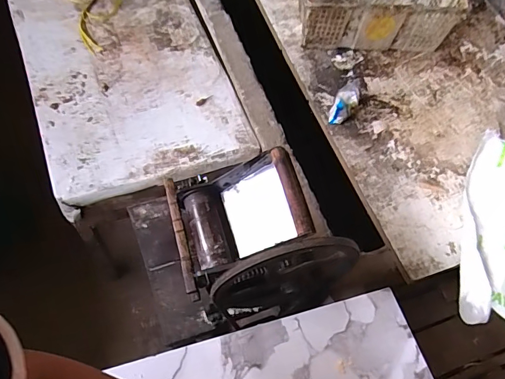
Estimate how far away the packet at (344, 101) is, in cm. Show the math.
Edge pixels: (357, 85), (329, 124)
Physical size ≈ 13.1 cm
Size in pixels = sqrt((357 - 329)^2 + (124 - 85)^2) = 48 px
Focal length ≈ 410 px
Distance from the camera = focal length * physical size / size in pixels = 410 * 13.1 / 48 = 111.9 cm
